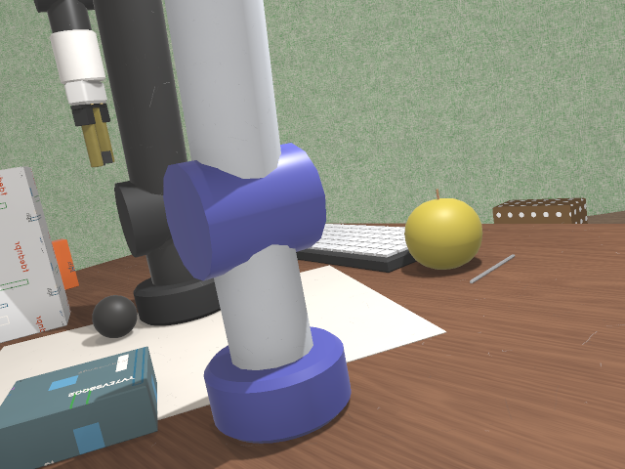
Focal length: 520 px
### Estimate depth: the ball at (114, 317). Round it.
~47 cm

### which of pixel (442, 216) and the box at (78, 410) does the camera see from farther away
pixel (442, 216)

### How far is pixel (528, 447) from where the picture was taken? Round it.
~23 cm

